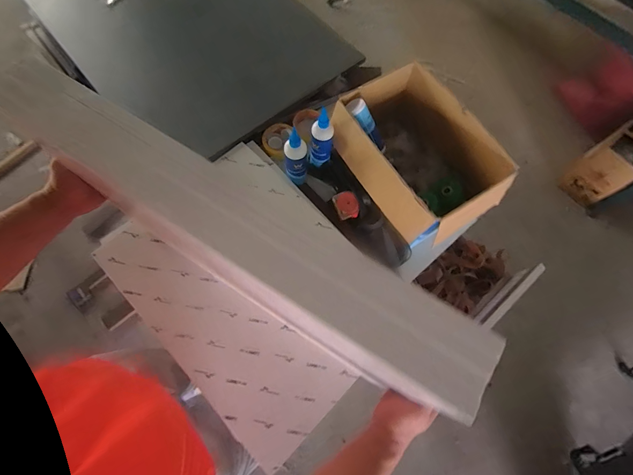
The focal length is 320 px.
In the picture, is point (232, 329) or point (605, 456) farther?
point (605, 456)

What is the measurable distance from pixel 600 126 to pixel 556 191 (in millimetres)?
423

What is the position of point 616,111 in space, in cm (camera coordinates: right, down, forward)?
(166.7, -70.2, 177.2)

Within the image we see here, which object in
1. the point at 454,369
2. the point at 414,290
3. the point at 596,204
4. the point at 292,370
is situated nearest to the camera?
the point at 454,369

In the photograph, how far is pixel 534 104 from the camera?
2.09 m

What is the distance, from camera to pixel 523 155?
6.676 ft

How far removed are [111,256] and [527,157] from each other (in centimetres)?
231.5

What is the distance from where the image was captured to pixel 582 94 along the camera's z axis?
187.2 cm

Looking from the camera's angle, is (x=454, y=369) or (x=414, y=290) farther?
(x=414, y=290)

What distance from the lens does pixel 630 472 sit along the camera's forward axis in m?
1.11

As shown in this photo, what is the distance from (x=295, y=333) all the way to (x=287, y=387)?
0.353 ft

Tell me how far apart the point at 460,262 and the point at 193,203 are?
2.964 feet

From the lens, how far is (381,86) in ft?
2.54

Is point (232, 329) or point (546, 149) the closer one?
point (232, 329)

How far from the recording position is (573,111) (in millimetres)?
1936

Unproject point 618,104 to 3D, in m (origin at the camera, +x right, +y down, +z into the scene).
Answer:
(1.656, -0.729, 1.751)

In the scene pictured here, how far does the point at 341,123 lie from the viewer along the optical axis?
0.75 m

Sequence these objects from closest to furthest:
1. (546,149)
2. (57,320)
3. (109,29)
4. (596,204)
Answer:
1. (109,29)
2. (57,320)
3. (596,204)
4. (546,149)

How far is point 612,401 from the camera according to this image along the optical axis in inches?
57.46

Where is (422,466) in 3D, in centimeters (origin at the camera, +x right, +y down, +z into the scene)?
(45.7, 98.4, 136.0)

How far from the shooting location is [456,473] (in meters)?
1.28

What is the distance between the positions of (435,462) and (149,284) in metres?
1.38

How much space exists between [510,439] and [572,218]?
128.6 centimetres
